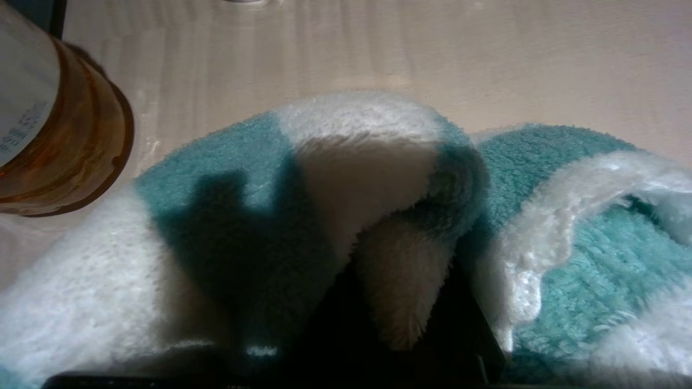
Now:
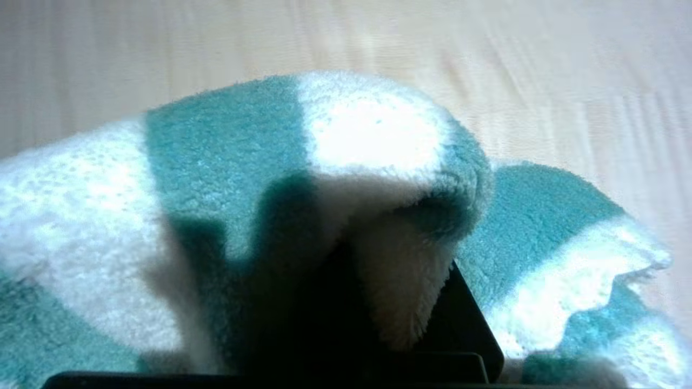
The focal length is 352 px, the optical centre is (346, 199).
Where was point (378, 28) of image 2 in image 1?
out of view
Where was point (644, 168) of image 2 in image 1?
out of view
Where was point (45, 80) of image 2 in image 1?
out of view
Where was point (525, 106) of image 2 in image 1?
out of view
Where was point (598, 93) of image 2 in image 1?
out of view
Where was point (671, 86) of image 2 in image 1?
out of view
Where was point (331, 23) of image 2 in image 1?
out of view
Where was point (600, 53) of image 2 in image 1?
out of view
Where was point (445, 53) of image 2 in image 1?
out of view
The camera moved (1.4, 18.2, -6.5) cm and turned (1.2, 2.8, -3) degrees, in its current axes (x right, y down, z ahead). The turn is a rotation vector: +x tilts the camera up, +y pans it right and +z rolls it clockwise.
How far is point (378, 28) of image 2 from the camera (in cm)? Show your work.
In image 1: out of view, so can't triangulate
Depth ≈ 15.5 cm
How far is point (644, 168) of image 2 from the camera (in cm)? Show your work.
In image 1: out of view, so can't triangulate
Depth ≈ 14.1 cm
